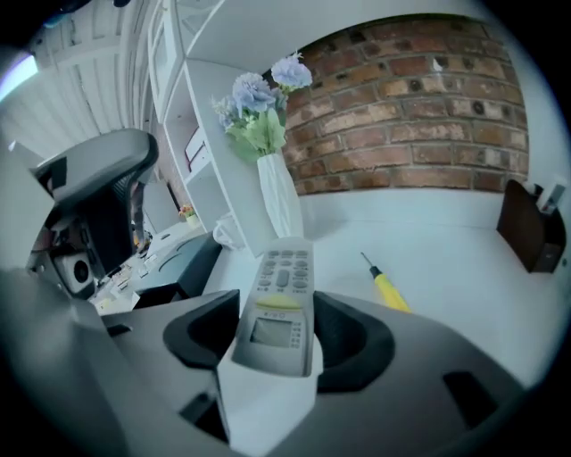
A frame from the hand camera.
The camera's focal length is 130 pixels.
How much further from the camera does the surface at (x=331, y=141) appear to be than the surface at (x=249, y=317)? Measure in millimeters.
Approx. 269 mm
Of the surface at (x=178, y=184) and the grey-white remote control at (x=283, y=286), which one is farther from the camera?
The surface at (x=178, y=184)
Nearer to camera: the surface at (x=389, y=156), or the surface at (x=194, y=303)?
The surface at (x=194, y=303)
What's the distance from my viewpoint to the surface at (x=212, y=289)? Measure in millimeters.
Approx. 260 mm
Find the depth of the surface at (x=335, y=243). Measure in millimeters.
Approx. 289 mm
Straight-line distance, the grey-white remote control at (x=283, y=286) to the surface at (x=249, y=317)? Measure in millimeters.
Approx. 32 mm
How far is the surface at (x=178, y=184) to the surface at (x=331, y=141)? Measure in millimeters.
Approx. 1872 mm
